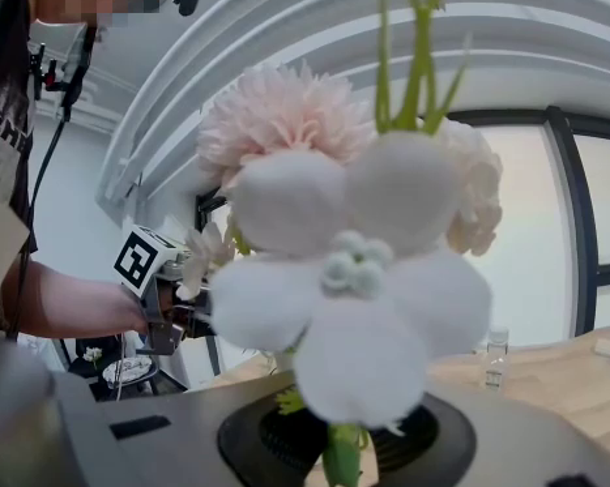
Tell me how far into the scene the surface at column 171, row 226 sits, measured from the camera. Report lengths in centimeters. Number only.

163.3

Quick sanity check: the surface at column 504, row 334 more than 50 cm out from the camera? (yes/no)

no

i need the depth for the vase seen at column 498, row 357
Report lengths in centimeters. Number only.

22.3

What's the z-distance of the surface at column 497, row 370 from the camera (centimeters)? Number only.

21.0

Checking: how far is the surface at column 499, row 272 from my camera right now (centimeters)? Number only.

63.1

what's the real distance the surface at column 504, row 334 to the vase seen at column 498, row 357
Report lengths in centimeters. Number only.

4.7

